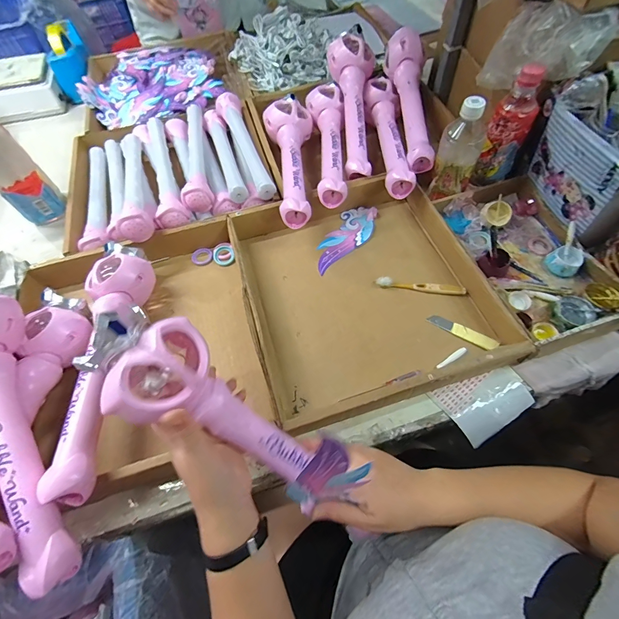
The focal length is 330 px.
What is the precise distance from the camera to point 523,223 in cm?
58.1

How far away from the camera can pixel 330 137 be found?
24.46 inches

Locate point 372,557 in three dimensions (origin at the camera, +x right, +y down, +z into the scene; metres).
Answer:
(0.075, 0.293, 0.386)

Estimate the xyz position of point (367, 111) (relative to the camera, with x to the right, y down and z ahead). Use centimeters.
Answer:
(12.3, -41.8, 69.2)

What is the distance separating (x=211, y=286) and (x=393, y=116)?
19.13 inches

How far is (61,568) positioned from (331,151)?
26.43 inches

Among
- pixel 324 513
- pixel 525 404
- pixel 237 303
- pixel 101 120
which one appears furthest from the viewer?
pixel 101 120

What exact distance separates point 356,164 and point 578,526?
1.906 feet

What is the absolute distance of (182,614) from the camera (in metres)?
0.362

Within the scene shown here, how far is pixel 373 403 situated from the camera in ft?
1.317

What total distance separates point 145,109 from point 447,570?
38.92 inches

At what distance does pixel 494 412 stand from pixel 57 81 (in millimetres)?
1195

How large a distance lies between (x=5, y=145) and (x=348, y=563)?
832 millimetres

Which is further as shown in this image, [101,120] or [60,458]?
[101,120]

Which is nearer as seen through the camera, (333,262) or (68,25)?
(333,262)

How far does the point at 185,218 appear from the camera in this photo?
572 mm

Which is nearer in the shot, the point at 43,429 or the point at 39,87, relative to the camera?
the point at 43,429

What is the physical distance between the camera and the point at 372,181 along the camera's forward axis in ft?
1.918

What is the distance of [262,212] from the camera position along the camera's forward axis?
57.9cm

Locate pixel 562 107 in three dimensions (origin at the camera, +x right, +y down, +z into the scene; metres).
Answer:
(0.361, -0.288, 0.467)

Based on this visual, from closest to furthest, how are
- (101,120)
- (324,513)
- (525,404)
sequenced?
(324,513) < (525,404) < (101,120)

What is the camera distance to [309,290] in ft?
1.777

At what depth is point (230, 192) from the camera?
575 mm
